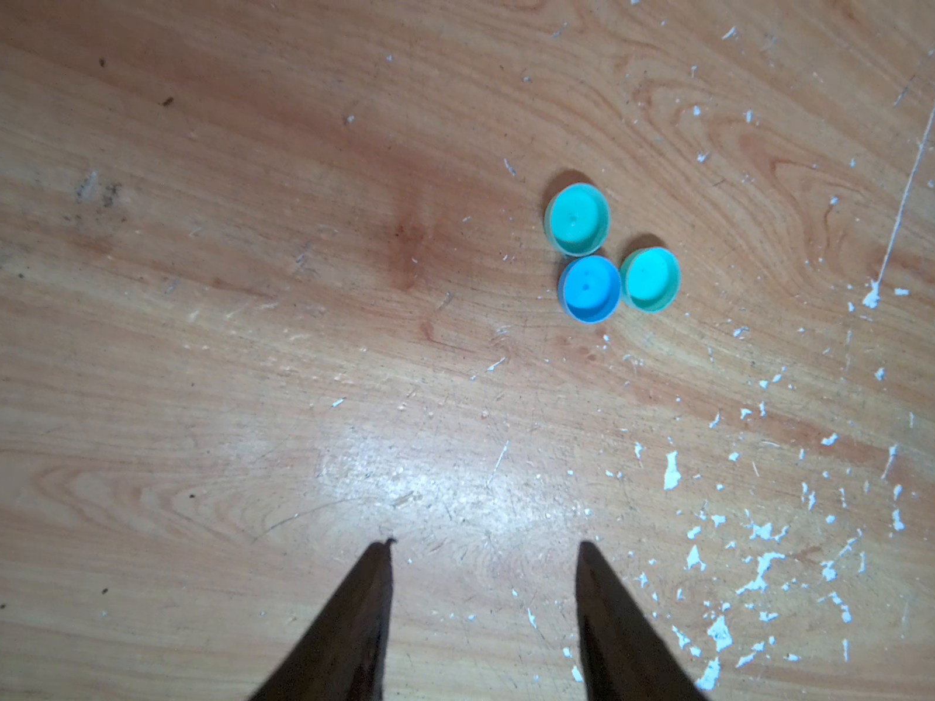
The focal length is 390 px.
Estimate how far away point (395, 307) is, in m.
0.157
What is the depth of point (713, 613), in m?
0.226
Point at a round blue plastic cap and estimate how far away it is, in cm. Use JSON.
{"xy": [590, 288], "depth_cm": 17.1}
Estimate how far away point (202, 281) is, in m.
0.140
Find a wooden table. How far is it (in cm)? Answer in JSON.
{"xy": [155, 364], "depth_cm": 14.2}
